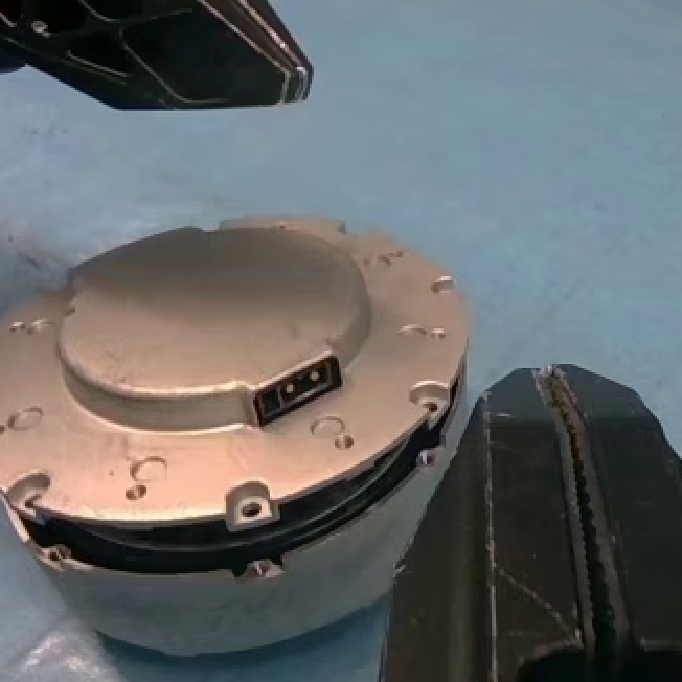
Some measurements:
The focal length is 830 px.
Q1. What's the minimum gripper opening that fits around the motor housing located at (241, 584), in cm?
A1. roughly 8.0cm

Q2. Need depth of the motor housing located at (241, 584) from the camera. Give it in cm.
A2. Around 12.4cm.

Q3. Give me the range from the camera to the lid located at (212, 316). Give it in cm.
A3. 14.4cm, roughly.

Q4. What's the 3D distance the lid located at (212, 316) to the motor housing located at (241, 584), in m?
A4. I'd say 0.046m.

